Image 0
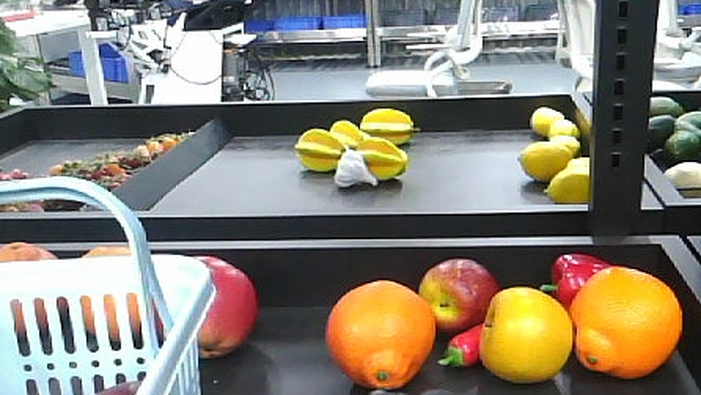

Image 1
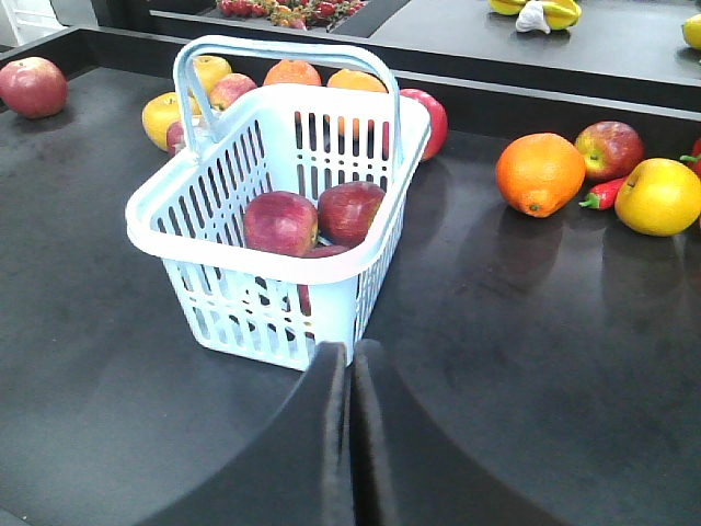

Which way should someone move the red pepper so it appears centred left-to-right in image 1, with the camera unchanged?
left

